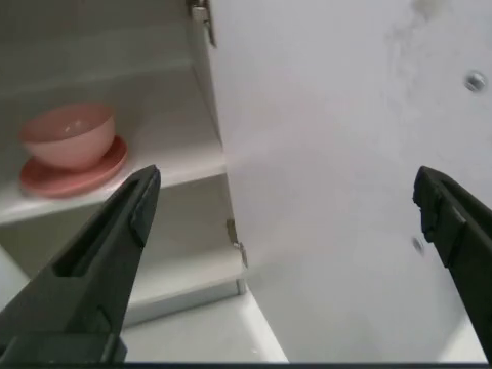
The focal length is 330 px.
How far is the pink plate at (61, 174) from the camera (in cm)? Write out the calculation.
True size ≈ 16.0 cm
Edges: (20, 185), (125, 158)
Size in the image = √((125 - 20)² + (185 - 158)²) = 108 px
Distance = focal length × true size / size in the image = 330 × 16.0 / 108 = 48.9 cm
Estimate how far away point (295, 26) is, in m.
0.230
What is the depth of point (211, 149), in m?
0.574
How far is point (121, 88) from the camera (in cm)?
77.3
